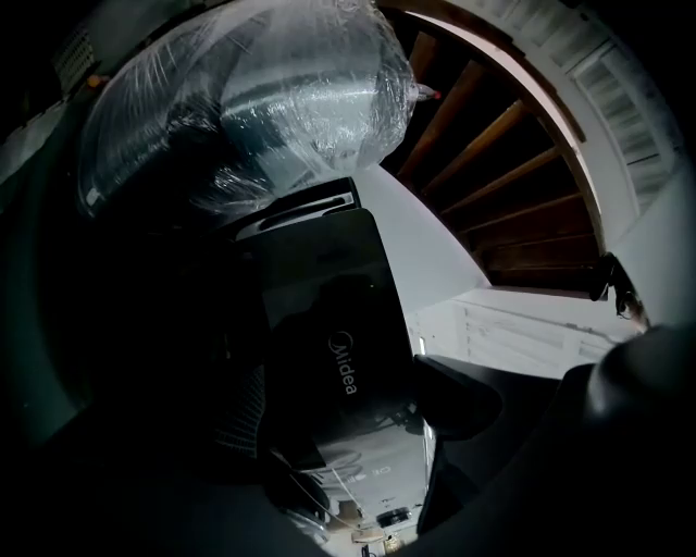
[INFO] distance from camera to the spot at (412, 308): 5.3 feet
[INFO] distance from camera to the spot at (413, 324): 13.2 feet
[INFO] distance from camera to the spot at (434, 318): 9.9 feet
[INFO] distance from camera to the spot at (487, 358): 5.9 feet
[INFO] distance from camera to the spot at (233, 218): 2.0 feet
